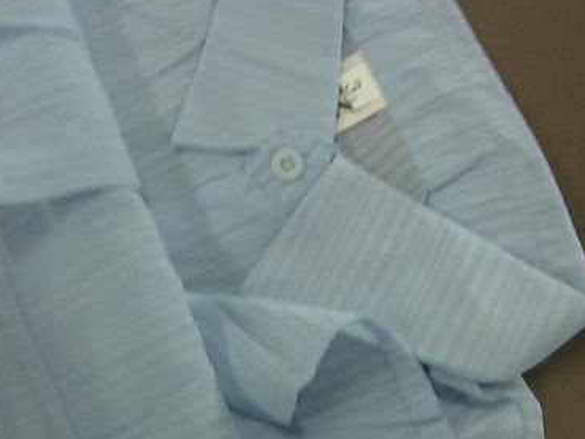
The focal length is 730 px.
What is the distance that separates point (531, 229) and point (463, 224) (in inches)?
0.92

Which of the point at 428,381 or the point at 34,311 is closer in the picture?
the point at 428,381

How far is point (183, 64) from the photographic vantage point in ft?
0.944

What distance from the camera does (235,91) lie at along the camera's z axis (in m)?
0.283

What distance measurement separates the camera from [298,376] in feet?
0.825

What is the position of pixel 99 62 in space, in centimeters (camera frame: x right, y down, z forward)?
(-7.7, -6.3, 29.2)

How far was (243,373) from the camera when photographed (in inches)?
10.12

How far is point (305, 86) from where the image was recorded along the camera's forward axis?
280mm

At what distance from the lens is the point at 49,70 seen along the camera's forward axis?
28.4 cm

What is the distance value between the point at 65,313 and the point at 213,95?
99 mm

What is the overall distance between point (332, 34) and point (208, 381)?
0.138 meters

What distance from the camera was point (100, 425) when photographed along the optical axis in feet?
0.853

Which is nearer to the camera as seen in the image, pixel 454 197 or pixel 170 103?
pixel 454 197

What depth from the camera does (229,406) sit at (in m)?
0.258

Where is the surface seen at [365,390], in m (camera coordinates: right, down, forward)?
(0.025, 0.059, 0.252)

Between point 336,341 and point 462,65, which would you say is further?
point 462,65

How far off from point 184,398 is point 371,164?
109mm

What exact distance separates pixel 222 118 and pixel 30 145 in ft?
0.242

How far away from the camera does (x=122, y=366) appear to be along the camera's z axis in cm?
26.2

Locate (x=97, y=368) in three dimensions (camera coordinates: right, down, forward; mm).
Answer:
(-71, 54, 264)

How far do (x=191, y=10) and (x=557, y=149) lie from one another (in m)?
0.149
